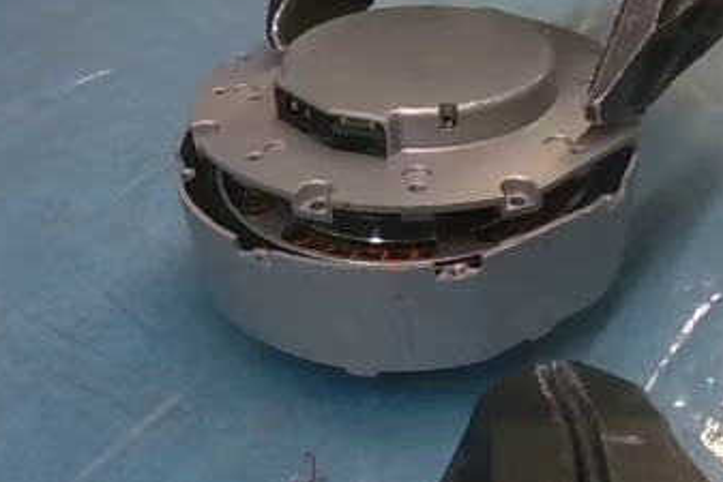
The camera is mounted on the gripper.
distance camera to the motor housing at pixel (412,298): 14.9cm
